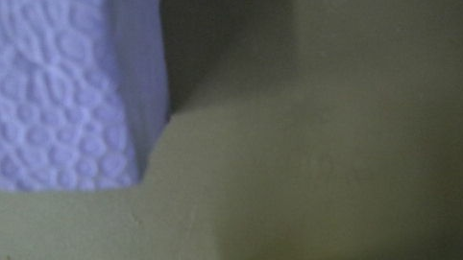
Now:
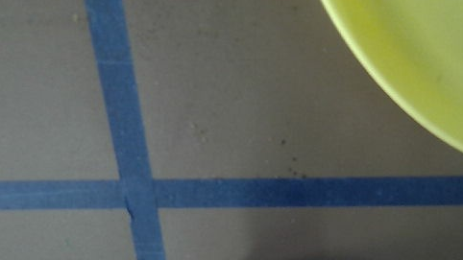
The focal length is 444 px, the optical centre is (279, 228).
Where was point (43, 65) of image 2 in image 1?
out of view
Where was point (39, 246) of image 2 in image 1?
out of view
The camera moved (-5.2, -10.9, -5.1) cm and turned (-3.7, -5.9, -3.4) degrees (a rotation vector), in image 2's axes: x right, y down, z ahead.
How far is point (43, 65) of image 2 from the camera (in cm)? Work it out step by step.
In image 1: out of view, so can't triangulate
Depth by eye ≈ 12.3 cm
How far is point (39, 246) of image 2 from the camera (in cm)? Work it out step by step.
In image 1: out of view, so can't triangulate
Depth by eye ≈ 15.2 cm
